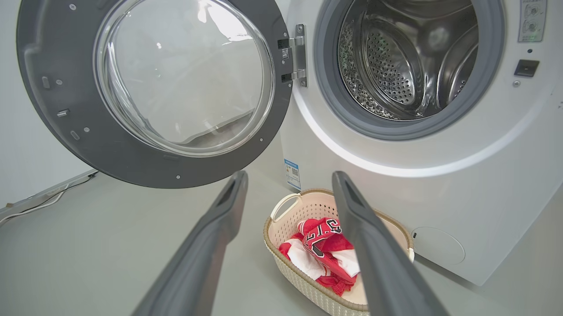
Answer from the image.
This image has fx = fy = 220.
**If you measured straight from the point at x=124, y=242 to the point at x=338, y=118 with a ruler, what would you get (centimetres)? Round it. Leave out the unit.**
73

**Hey, which is nearer the camera, the point at x=157, y=105 or the point at x=331, y=64?**
point at x=157, y=105

**What's the straight distance from the point at x=331, y=64 over to the point at x=446, y=253 (centimetres)? Round it. Leave out the unit.**
48

**Find the distance between the point at x=124, y=269 and the camera. Report lengths in centimetres. Round it. Leave out the unit.**
58

**Depth estimate for the point at x=300, y=12, please. Report lengths in centimetres. Round it. Leave out the unit.**
45

**Report the depth value at the point at x=338, y=118. Report lengths in centimetres. Round it. Leave out the unit.**
51

**Under 89cm from the camera, the point at x=124, y=242? True or false?**
true

